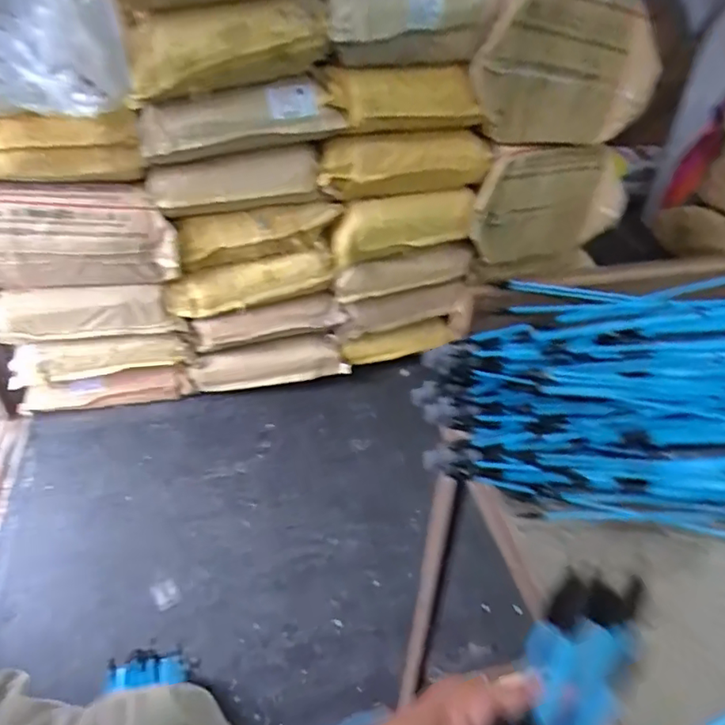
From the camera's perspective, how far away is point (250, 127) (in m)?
1.202

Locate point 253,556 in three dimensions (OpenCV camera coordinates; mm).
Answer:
(-226, 404, 1166)

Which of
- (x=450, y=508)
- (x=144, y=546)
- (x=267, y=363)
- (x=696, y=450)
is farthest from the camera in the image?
(x=267, y=363)

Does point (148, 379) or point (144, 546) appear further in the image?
point (148, 379)

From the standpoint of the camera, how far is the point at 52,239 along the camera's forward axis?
1192mm

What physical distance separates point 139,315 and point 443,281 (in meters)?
0.780

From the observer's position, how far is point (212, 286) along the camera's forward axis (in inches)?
54.12

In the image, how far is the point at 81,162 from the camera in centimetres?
112.2

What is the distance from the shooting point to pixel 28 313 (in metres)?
1.259

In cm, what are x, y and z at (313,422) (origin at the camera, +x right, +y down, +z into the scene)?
(-12.7, 15.4, 144.5)

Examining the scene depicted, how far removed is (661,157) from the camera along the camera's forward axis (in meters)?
2.235

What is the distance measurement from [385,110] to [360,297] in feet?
1.532

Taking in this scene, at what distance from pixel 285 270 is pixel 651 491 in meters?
1.114

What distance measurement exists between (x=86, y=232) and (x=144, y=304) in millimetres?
205

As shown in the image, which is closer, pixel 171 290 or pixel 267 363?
pixel 171 290

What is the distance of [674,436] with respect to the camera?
0.405 meters

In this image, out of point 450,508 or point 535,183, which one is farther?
point 535,183

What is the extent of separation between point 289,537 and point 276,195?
30.01 inches

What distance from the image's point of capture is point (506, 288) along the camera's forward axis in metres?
0.454

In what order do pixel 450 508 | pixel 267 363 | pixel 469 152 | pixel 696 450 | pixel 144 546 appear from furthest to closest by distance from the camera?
pixel 267 363, pixel 469 152, pixel 144 546, pixel 450 508, pixel 696 450

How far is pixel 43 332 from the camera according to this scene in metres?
1.289

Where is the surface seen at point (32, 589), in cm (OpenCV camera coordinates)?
(-63.1, 43.4, 107.4)

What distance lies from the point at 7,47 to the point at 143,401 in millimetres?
830
